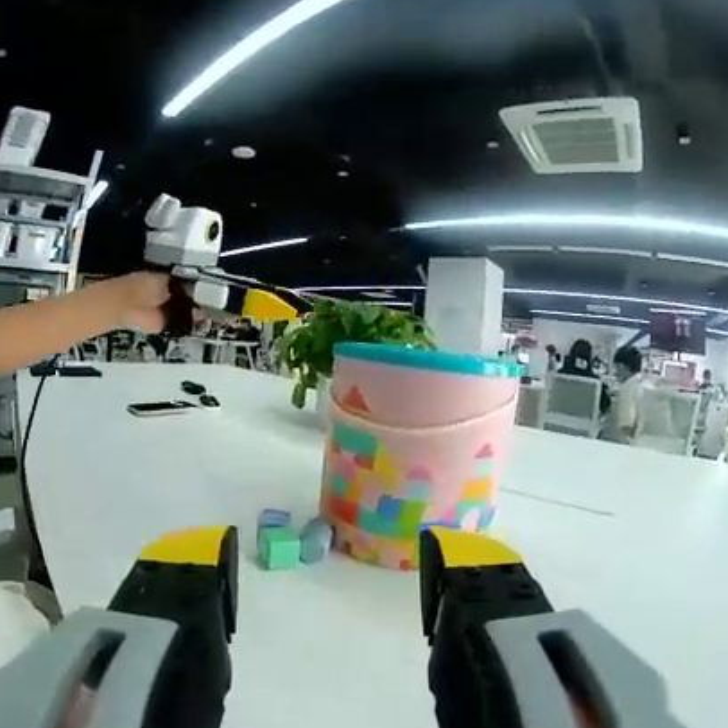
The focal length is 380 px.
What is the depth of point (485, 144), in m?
2.44
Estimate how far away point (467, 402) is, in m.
0.29
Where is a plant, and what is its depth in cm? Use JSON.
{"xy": [334, 321], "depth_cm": 74.4}
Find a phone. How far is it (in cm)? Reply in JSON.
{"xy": [155, 407], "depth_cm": 81.6}
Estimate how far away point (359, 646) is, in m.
0.20
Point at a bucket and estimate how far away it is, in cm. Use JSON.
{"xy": [418, 416], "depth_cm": 29.7}
